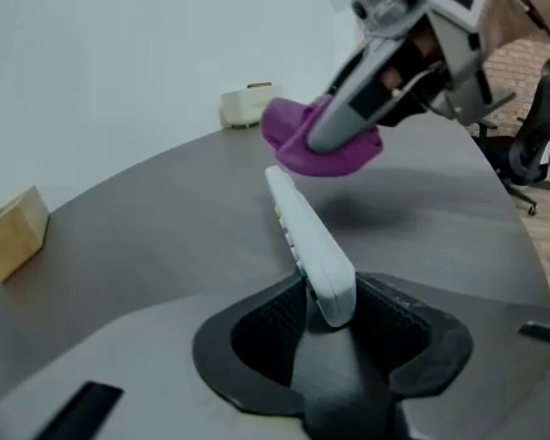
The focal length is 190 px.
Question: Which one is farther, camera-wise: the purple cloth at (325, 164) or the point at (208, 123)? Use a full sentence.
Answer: Of the purple cloth at (325, 164) and the point at (208, 123), the one with the larger depth is the point at (208, 123).

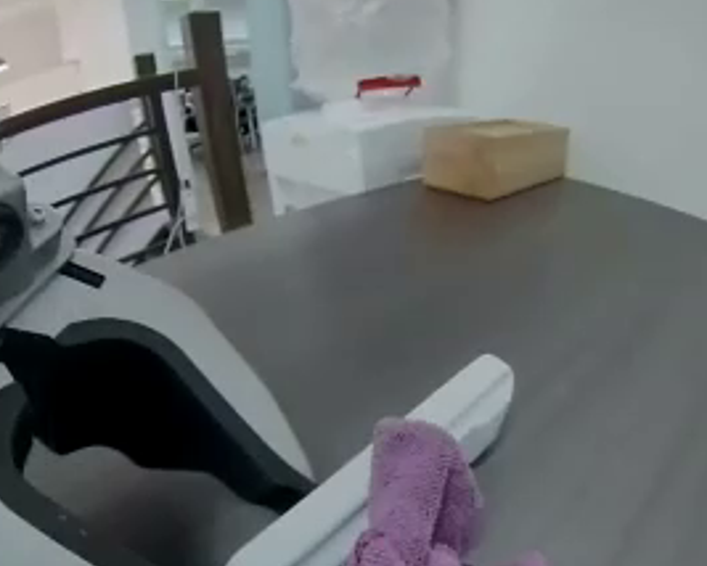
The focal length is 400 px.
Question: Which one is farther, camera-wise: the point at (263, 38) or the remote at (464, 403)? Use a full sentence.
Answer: Of the point at (263, 38) and the remote at (464, 403), the one with the larger depth is the point at (263, 38).

